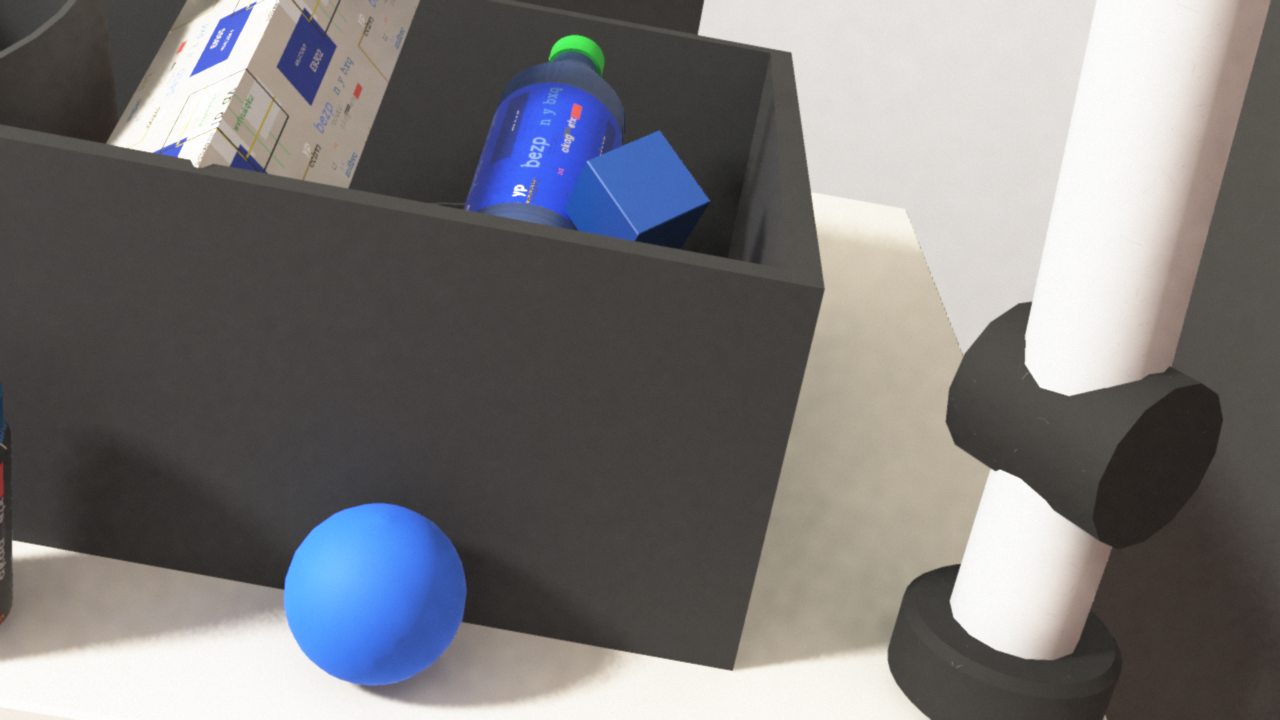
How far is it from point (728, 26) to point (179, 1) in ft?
8.621

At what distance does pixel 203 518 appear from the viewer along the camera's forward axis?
0.578m

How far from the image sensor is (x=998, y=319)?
1.843 ft

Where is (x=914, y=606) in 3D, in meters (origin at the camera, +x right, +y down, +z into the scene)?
(0.112, 0.101, 0.594)

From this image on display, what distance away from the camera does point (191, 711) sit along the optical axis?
1.690 feet

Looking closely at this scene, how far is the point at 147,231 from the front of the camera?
1.737 feet

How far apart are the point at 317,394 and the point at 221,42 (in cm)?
15.8

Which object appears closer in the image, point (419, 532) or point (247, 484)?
point (419, 532)

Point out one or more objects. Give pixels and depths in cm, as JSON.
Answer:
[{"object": "ball", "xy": [375, 594], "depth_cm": 50.8}]

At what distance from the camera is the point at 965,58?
10.148 feet

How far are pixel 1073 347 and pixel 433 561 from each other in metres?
0.242

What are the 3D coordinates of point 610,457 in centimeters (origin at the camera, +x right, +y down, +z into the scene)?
(-1.1, 3.7, 55.5)

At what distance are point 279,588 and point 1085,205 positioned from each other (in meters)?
0.345

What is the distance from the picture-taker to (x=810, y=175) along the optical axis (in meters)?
3.379

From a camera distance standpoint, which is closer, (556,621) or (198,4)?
(556,621)

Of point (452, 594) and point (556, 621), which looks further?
point (556, 621)

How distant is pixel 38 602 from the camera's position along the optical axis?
1.822 ft

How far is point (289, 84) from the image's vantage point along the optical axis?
58.3 centimetres
